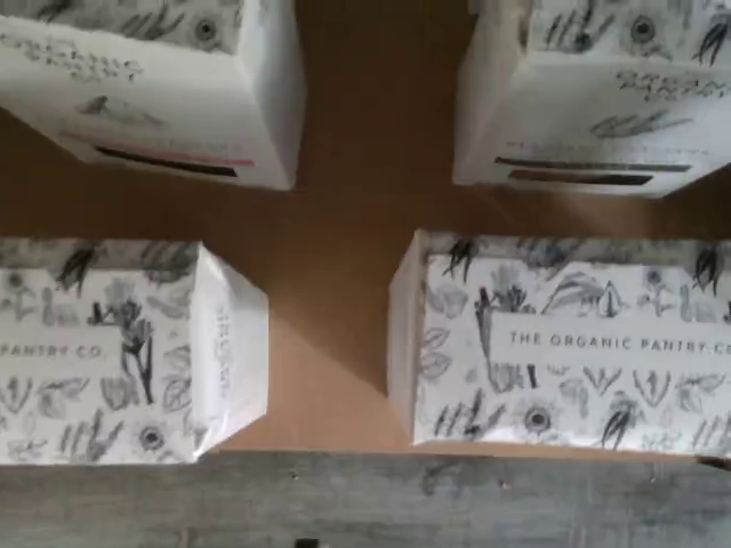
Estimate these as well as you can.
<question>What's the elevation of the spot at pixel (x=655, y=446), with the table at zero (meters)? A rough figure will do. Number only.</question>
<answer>0.18</answer>
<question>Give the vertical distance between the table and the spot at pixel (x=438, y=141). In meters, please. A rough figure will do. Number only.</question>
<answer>0.00</answer>
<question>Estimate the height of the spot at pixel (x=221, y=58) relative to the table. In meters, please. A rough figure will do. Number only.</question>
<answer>0.17</answer>
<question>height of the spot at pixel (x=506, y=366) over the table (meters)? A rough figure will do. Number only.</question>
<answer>0.19</answer>
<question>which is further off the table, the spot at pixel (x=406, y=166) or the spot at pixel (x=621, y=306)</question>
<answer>spot at pixel (x=621, y=306)</answer>
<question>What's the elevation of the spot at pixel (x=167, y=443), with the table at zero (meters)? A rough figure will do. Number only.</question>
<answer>0.18</answer>
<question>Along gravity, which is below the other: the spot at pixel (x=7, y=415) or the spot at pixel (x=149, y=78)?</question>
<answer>spot at pixel (x=149, y=78)</answer>
